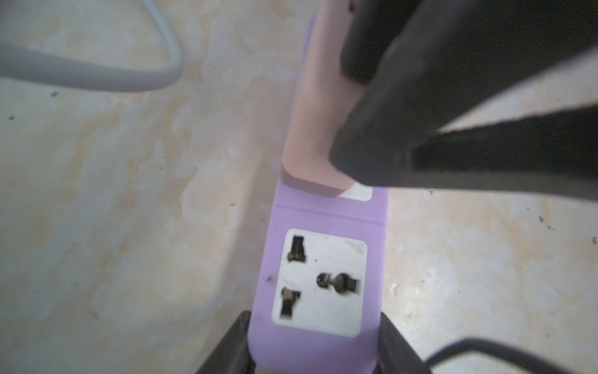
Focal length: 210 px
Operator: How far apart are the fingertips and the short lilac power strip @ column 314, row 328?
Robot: approx 2.9 cm
